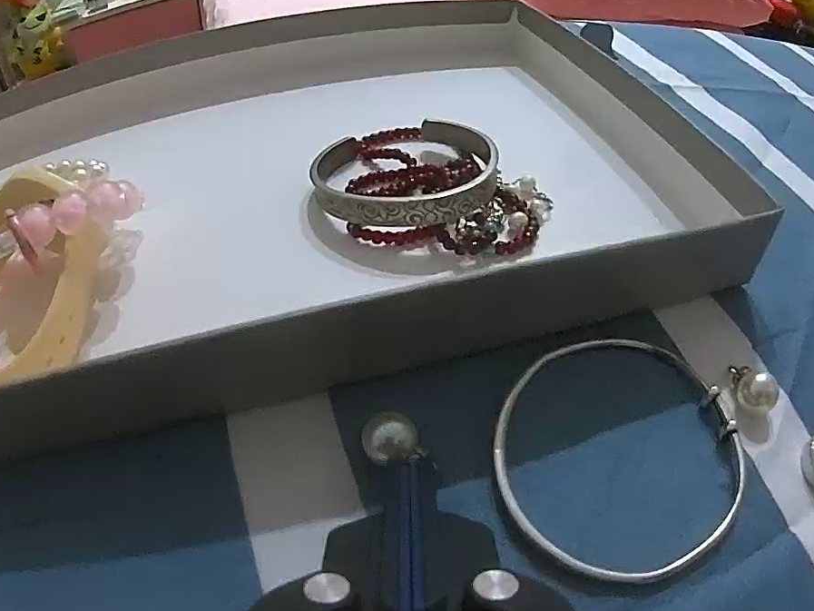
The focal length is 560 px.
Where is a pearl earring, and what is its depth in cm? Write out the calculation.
Position in the image: (389, 435)
Edge pixels: (362, 444), (416, 432)
Apparent span = sqrt((416 - 362)**2 + (444 - 432)**2) = 55 px
True span ~ 1.3 cm
Distance = focal length * true span / apparent span = 560 * 1.3 / 55 = 13.2 cm
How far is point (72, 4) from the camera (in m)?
1.36
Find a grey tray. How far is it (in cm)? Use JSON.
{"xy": [318, 347], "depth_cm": 12.7}
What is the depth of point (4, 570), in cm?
10.8
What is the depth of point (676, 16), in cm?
97.4
